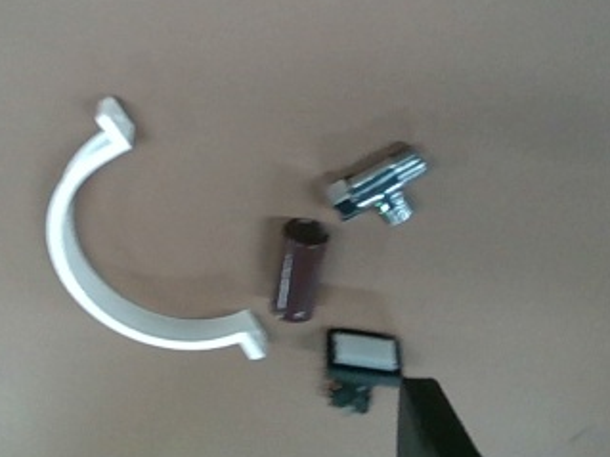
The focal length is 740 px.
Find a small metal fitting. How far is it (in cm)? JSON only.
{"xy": [375, 182], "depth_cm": 43.6}
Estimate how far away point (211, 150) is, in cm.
45.4
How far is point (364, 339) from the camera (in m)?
0.496
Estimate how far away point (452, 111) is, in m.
0.431
